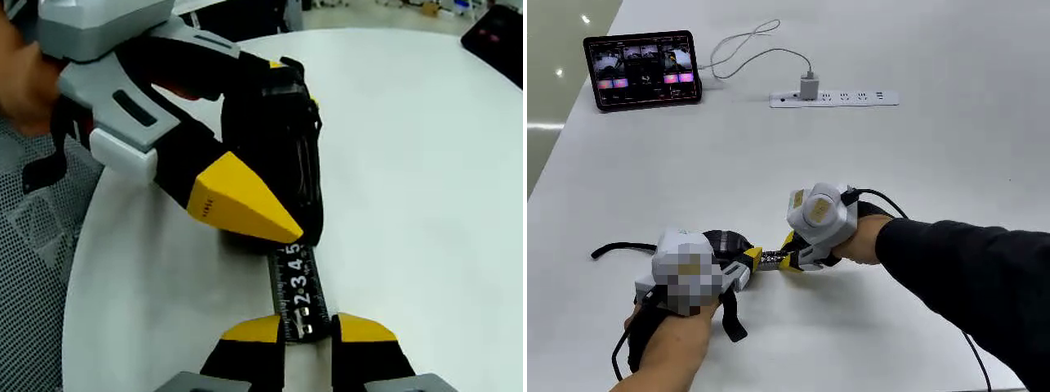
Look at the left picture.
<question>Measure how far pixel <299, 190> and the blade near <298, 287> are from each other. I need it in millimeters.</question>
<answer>~48 mm</answer>
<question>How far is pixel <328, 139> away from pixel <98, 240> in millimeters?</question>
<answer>~229 mm</answer>
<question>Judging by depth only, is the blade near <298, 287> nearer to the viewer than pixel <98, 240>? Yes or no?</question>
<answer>yes</answer>
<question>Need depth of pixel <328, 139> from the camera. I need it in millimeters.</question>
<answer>~216 mm</answer>
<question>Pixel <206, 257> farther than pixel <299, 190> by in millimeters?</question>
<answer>~41 mm</answer>
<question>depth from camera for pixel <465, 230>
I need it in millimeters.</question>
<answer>~135 mm</answer>
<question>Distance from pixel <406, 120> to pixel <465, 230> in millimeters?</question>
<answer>~126 mm</answer>
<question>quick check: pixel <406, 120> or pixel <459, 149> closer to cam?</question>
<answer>pixel <459, 149></answer>
